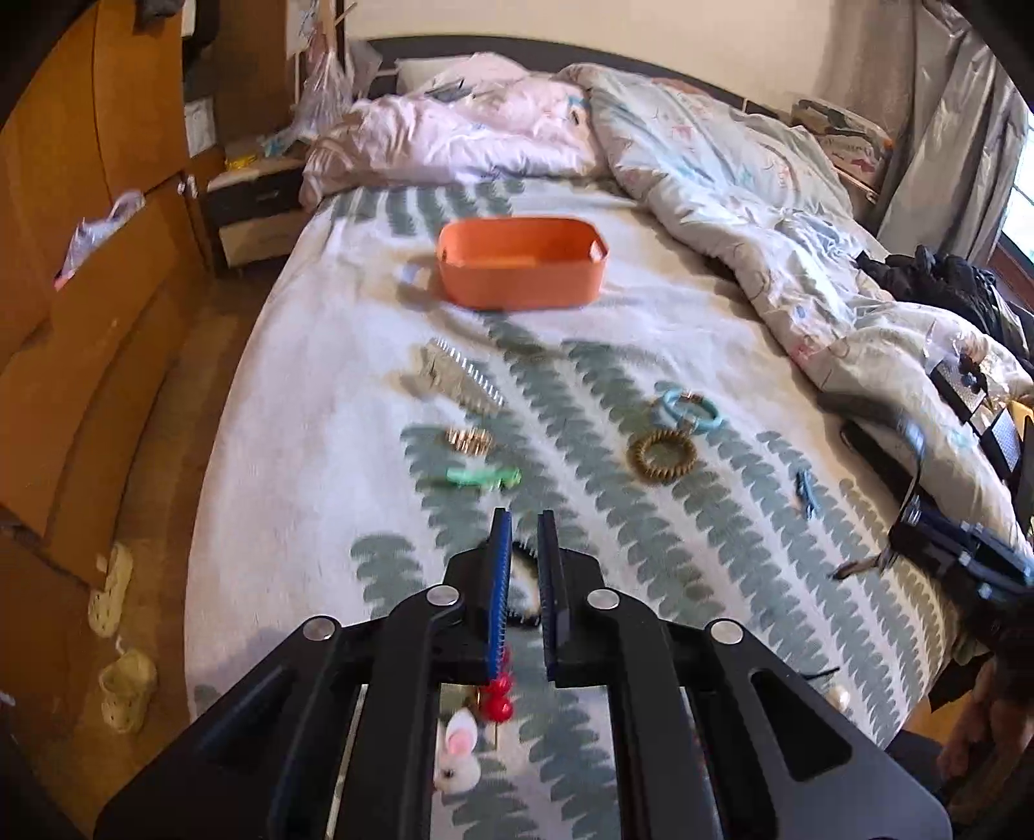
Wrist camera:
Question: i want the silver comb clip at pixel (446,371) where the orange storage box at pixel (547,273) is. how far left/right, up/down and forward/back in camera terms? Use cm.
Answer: Right 9.7 centimetres; up 11.8 centimetres; forward 6.2 centimetres

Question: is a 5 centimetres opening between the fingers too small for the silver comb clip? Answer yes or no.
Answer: No

